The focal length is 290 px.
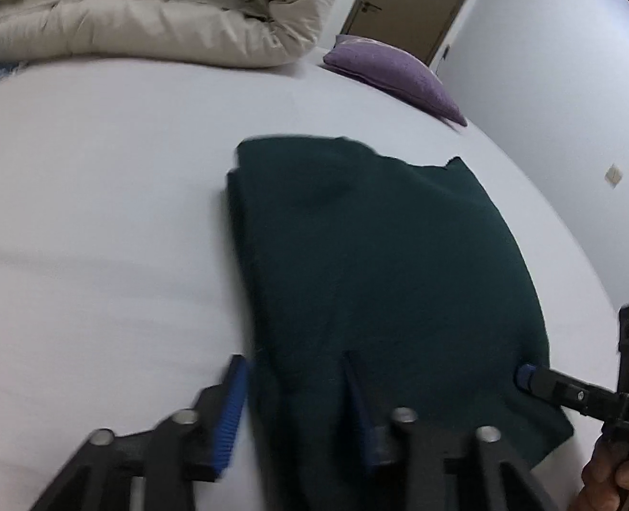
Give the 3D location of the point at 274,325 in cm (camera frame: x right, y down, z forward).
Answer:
(-1.7, 3.0, 12.0)

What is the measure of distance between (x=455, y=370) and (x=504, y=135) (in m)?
2.18

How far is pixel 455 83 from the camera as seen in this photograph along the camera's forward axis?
208.4cm

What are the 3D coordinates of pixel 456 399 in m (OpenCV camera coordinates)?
(0.073, 0.069, 0.119)

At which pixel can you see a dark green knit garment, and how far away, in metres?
(377, 260), 0.149 metres

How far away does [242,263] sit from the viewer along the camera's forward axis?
0.491 feet

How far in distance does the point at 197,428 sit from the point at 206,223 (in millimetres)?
122

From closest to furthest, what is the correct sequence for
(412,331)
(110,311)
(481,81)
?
(110,311) → (412,331) → (481,81)

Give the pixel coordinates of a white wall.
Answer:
(578, 98)

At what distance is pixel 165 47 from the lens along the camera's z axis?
1.129ft

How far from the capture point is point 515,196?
1.772ft

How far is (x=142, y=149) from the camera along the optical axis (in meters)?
0.19

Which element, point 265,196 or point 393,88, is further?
point 393,88

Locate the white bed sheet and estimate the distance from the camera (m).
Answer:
[67,222], 0.124 m

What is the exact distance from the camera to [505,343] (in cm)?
13.8

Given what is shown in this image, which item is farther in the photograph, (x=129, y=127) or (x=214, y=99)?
(x=214, y=99)

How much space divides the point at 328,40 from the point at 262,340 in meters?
2.81

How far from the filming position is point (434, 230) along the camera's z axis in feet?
0.56

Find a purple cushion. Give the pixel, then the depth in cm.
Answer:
(391, 69), 64.1 cm

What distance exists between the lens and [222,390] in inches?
3.33

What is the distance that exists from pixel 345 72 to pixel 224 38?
414 millimetres

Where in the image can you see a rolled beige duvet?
(148, 16)
